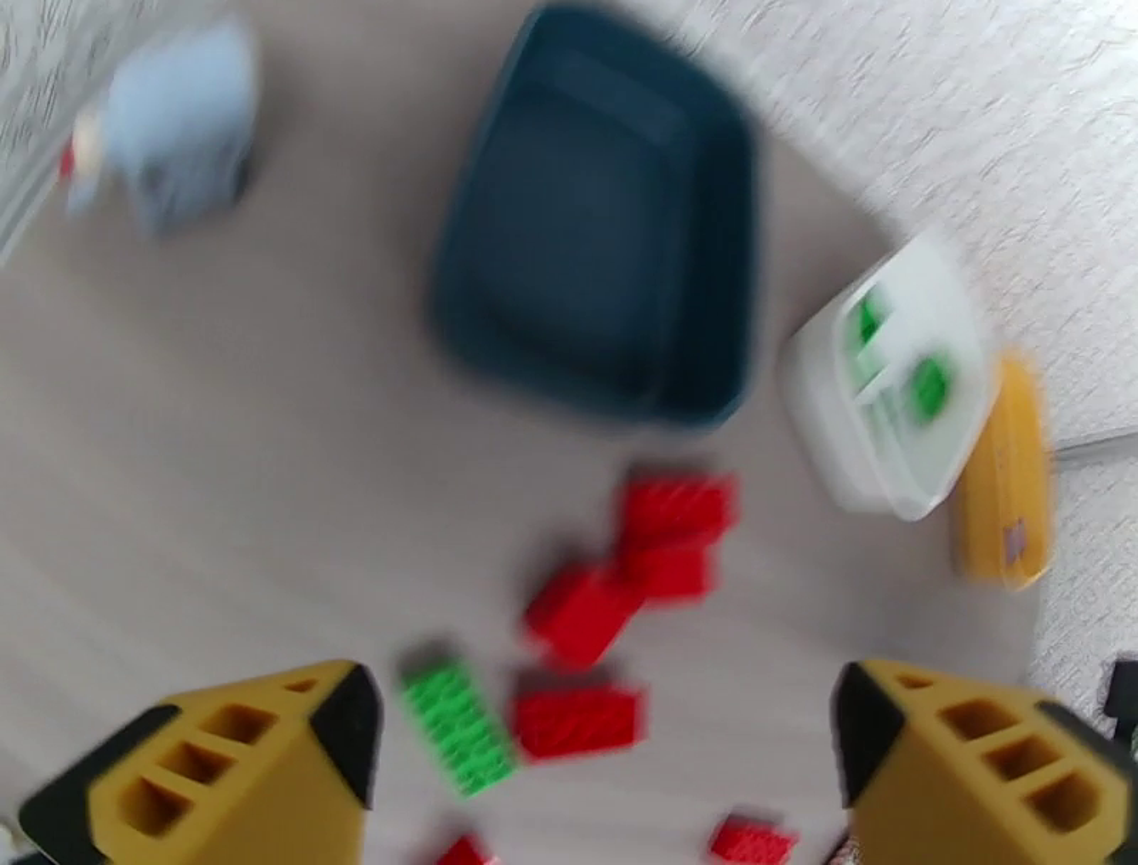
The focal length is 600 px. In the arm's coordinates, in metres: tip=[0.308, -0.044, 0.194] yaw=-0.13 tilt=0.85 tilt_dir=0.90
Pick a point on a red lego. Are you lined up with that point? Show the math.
Red lego: at (578, 722)
Where the gripper would land if lowered straight down: (378, 606)
Error right in the picture ≈ 0.091 m
Error up in the picture ≈ -0.057 m
Picture right, in the arm's axes = (cos(yaw), sin(yaw)) = (cos(-0.13), sin(-0.13)) = (0.992, -0.130)
Picture up, in the arm's axes = (-sin(yaw), cos(yaw)) = (0.130, 0.992)
Move = error right · picture right + error up · picture up = 0.091 · (0.992, -0.130) + (-0.057) · (0.130, 0.992) = (0.083, -0.068) m
Goal = tip + move = (0.308, -0.044) + (0.083, -0.068) = (0.391, -0.112) m
Length of the move = √(0.083² + (-0.068)²) = 0.107 m
Lined up (within 0.02 m)? 0.107 ≥ 0.02, so no
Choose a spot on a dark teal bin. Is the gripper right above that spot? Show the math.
Dark teal bin: at (598, 248)
Where the gripper would land if lowered straight down: (378, 606)
Error right in the picture ≈ 0.109 m
Error up in the picture ≈ 0.197 m
Picture right, in the arm's axes = (cos(yaw), sin(yaw)) = (cos(-0.13), sin(-0.13)) = (0.992, -0.130)
Picture up, in the arm's axes = (-sin(yaw), cos(yaw)) = (0.130, 0.992)
Move = error right · picture right + error up · picture up = 0.109 · (0.992, -0.130) + 0.197 · (0.130, 0.992) = (0.134, 0.181) m
Goal = tip + move = (0.308, -0.044) + (0.134, 0.181) = (0.442, 0.137) m
Length of the move = √(0.134² + 0.181²) = 0.225 m
Lined up (within 0.02 m)? 0.225 ≥ 0.02, so no
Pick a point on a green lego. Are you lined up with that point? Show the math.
Green lego: at (471, 746)
Where the gripper would land if lowered straight down: (378, 606)
Error right in the picture ≈ 0.038 m
Error up in the picture ≈ -0.064 m
Picture right, in the arm's axes = (cos(yaw), sin(yaw)) = (cos(-0.13), sin(-0.13)) = (0.992, -0.130)
Picture up, in the arm's axes = (-sin(yaw), cos(yaw)) = (0.130, 0.992)
Move = error right · picture right + error up · picture up = 0.038 · (0.992, -0.130) + (-0.064) · (0.130, 0.992) = (0.029, -0.068) m
Goal = tip + move = (0.308, -0.044) + (0.029, -0.068) = (0.337, -0.112) m
Length of the move = √(0.029² + (-0.068)²) = 0.074 m
Lined up (within 0.02 m)? 0.074 ≥ 0.02, so no
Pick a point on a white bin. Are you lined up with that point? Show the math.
White bin: at (844, 424)
Where the gripper would land if lowered straight down: (378, 606)
Error right in the picture ≈ 0.266 m
Error up in the picture ≈ 0.103 m
Picture right, in the arm's axes = (cos(yaw), sin(yaw)) = (cos(-0.13), sin(-0.13)) = (0.992, -0.130)
Picture up, in the arm's axes = (-sin(yaw), cos(yaw)) = (0.130, 0.992)
Move = error right · picture right + error up · picture up = 0.266 · (0.992, -0.130) + 0.103 · (0.130, 0.992) = (0.277, 0.068) m
Goal = tip + move = (0.308, -0.044) + (0.277, 0.068) = (0.585, 0.024) m
Length of the move = √(0.277² + 0.068²) = 0.285 m
Lined up (within 0.02 m)? 0.285 ≥ 0.02, so no
